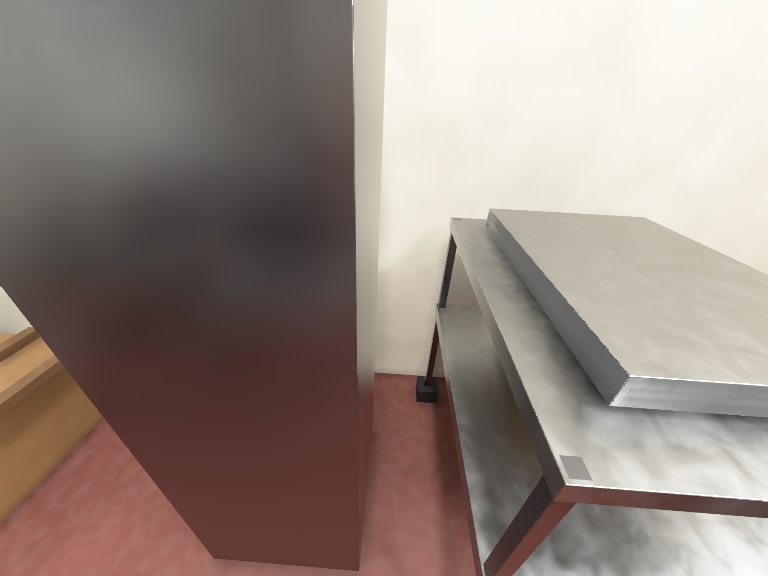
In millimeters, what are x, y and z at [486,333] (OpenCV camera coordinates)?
(397, 176, 1127)

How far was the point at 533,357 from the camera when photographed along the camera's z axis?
0.48 meters

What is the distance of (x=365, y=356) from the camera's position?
2.034ft

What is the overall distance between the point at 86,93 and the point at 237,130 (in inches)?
5.57

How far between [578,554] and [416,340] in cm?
103.5

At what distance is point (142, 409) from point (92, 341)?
17.1 cm

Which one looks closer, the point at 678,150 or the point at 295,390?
the point at 295,390

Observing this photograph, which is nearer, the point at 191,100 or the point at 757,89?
the point at 191,100

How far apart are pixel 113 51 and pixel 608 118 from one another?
4.215 ft

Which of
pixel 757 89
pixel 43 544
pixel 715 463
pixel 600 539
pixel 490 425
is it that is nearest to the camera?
pixel 715 463

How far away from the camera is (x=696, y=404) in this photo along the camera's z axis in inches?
15.12

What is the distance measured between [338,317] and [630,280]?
1.901 feet

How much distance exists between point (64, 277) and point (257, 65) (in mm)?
391

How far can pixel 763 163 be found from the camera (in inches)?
40.45

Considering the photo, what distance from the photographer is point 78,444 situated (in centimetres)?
129.2

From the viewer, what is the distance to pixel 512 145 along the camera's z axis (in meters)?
1.04

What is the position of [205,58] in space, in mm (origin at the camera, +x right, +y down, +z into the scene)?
(-157, -202, 256)

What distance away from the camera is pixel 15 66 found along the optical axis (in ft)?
0.88

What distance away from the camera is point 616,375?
0.39 metres

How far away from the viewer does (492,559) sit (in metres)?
0.52

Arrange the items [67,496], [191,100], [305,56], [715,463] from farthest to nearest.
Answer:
[67,496], [715,463], [191,100], [305,56]

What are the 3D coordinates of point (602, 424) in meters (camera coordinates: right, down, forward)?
(0.288, 0.180, 0.383)
